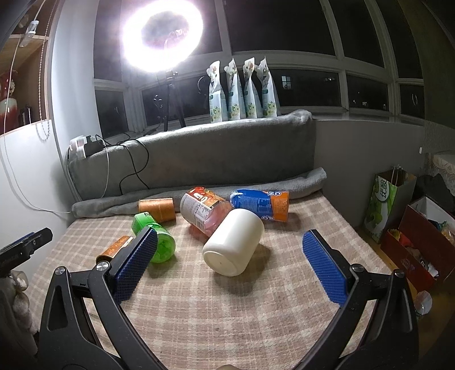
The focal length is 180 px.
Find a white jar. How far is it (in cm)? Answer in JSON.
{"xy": [228, 251], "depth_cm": 22.3}
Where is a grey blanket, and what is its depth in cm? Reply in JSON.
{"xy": [299, 186], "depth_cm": 40.9}
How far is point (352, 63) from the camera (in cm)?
91.9
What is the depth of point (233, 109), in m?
0.577
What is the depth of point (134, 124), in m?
1.084
